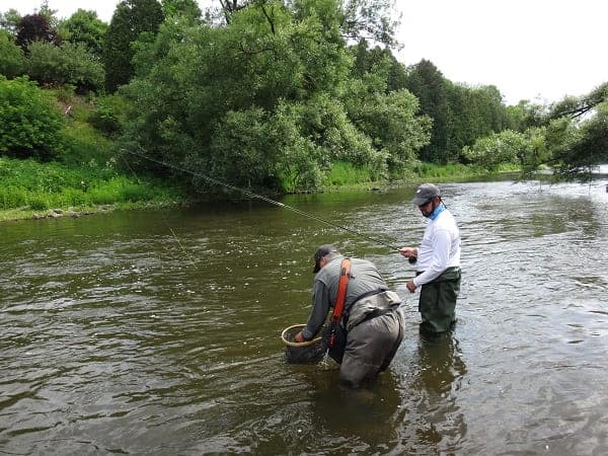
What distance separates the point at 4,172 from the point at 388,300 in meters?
25.2

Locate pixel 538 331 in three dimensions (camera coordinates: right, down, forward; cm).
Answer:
(344, 152, 708)

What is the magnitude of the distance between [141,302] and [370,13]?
30937 mm

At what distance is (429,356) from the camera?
6.38 metres

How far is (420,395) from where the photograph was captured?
17.6ft

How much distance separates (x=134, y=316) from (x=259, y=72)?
18880mm

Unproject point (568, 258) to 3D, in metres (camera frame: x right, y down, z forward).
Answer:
(6.43, 0.75, 11.70)

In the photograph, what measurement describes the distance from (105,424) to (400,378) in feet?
10.8

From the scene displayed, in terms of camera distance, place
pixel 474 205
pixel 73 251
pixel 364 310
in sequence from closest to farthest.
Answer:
pixel 364 310 → pixel 73 251 → pixel 474 205

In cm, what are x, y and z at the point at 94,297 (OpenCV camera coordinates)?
(-414, 137, 955)

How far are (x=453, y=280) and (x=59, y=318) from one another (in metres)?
6.57

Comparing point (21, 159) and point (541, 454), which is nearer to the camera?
point (541, 454)

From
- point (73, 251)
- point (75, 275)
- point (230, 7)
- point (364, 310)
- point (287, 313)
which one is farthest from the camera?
point (230, 7)

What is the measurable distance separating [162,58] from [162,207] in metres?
11.6

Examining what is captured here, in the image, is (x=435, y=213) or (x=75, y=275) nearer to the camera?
(x=435, y=213)

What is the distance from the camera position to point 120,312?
8625 millimetres

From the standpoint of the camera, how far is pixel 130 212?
23.4 meters

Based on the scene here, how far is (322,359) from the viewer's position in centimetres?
609

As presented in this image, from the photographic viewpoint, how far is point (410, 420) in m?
4.85

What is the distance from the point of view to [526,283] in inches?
382

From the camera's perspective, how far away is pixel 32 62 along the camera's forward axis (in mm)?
38031

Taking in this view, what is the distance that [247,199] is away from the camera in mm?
28500
